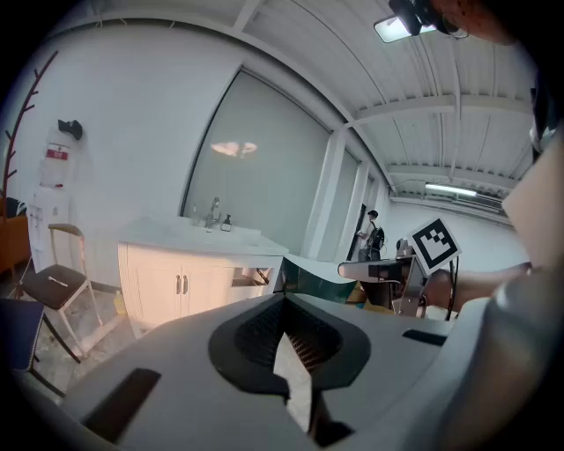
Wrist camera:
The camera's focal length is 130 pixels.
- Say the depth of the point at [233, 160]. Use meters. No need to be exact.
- approximately 1.2 m
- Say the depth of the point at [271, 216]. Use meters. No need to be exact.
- approximately 1.6 m
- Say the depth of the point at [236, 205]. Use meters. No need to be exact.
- approximately 1.3 m
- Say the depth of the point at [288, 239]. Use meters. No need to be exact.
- approximately 1.8 m
